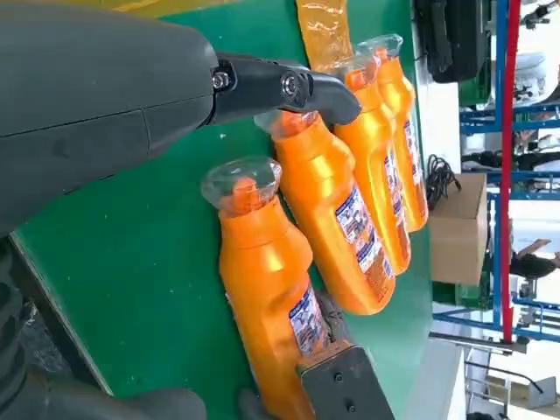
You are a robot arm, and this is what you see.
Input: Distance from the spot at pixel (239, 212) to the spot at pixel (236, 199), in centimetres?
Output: My estimate is 1.1 centimetres.
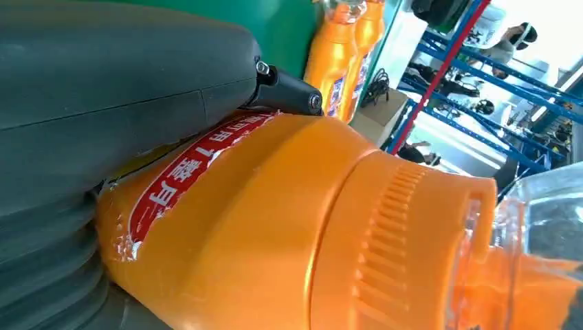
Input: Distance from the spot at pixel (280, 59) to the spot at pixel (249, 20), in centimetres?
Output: My estimate is 9.9 centimetres.
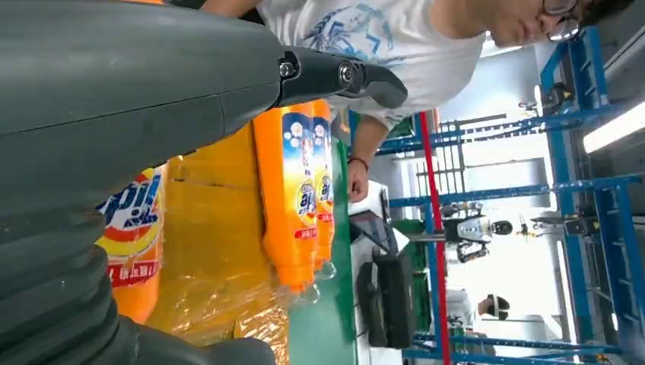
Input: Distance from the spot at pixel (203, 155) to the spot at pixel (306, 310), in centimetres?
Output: My estimate is 33.4 centimetres.
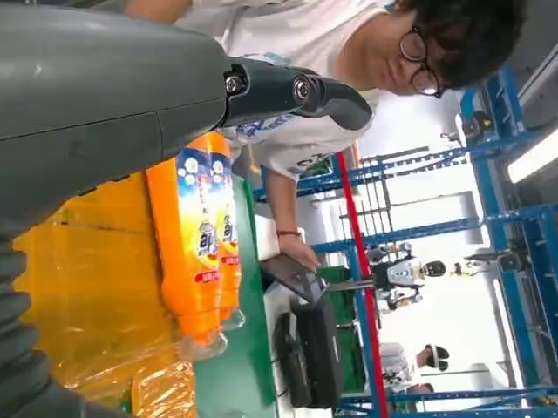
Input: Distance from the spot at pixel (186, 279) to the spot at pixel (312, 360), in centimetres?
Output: My estimate is 60.6 centimetres.
